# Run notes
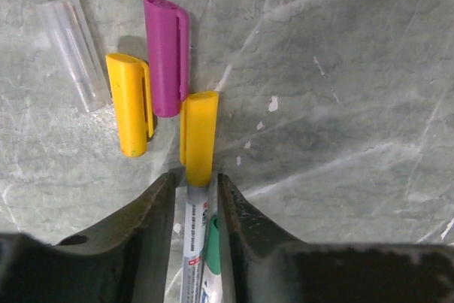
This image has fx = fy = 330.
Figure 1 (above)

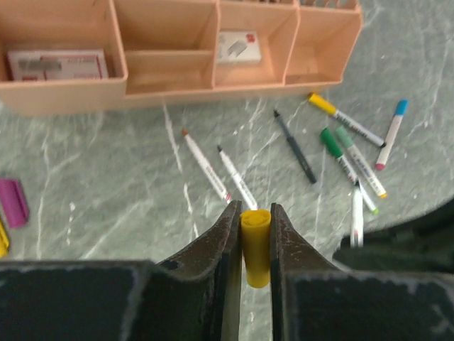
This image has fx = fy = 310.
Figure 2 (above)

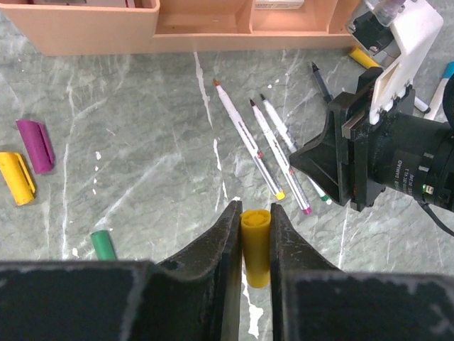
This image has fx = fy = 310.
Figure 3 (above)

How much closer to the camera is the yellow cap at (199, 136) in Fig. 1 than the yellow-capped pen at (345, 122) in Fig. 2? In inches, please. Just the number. 11
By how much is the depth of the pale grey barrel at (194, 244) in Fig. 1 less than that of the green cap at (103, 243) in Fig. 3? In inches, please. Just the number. 4
